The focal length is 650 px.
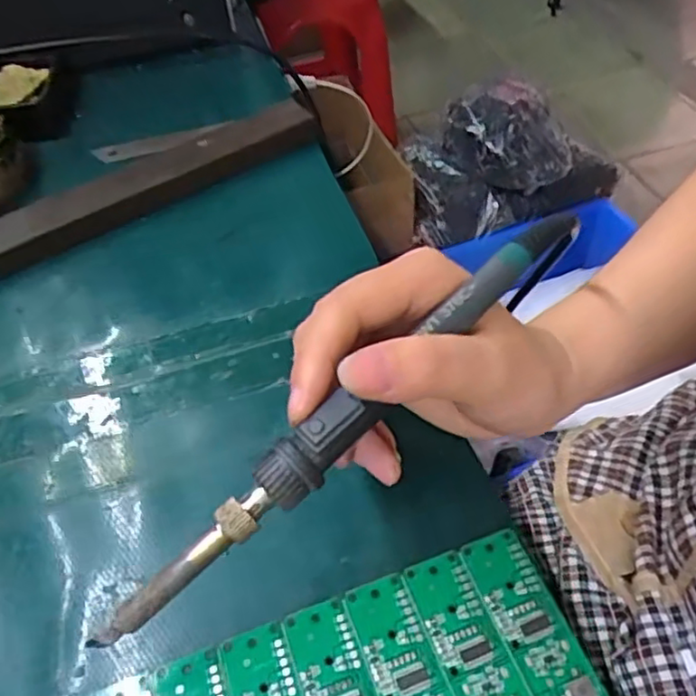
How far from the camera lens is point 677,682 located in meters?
0.281

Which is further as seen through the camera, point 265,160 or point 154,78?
point 154,78

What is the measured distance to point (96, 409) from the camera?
287mm

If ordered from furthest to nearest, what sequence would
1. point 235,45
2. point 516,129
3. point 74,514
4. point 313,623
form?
point 516,129, point 235,45, point 74,514, point 313,623

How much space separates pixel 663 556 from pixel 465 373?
0.683 feet

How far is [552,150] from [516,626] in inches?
37.21

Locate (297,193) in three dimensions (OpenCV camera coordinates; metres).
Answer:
(-0.029, -0.089, 0.376)

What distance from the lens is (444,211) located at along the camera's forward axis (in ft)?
3.407

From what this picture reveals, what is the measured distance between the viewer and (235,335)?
0.312m

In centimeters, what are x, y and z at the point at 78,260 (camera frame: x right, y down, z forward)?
(-14.3, -4.6, 34.4)

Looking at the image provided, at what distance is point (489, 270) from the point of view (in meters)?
0.221

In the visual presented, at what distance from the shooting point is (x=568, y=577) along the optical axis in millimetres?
339

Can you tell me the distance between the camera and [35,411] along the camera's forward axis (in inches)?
11.34

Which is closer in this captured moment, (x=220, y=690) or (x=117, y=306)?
(x=220, y=690)

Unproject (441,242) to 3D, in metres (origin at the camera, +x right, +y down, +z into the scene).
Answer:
(0.151, -0.170, 1.044)

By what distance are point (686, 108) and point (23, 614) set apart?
2.002m

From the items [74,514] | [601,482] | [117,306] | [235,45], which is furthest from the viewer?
[235,45]

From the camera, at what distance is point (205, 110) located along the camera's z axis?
0.506 meters

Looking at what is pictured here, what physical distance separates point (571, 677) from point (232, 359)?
185 mm

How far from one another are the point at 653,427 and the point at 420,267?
25.2cm

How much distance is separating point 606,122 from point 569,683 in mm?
1826

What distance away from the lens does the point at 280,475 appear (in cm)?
19.3

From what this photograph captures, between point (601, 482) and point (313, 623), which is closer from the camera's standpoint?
point (313, 623)
